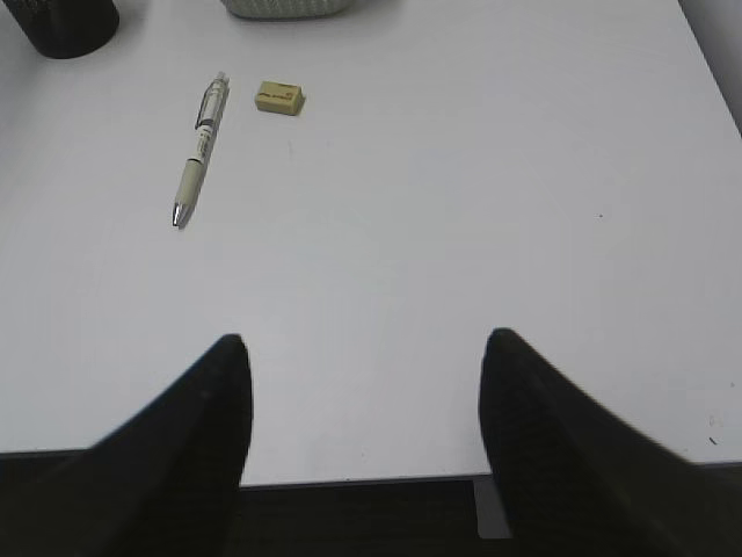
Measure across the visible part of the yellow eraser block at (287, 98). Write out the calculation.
Physical span ≈ 3.4 cm
Edges: (258, 95), (303, 101)
Span in the image = √((303 − 258)² + (101 − 95)²) = 45 px
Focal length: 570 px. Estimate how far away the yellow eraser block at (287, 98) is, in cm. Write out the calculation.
Depth = focal length × physical span ÷ span in the image = 570 × 3.4 ÷ 45 = 43.1 cm
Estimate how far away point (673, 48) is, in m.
0.44
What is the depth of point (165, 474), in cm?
7.4
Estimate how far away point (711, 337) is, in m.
0.33
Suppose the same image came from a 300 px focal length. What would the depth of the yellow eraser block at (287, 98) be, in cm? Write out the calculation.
Depth = focal length × physical span ÷ span in the image = 300 × 3.4 ÷ 45 = 22.7 cm
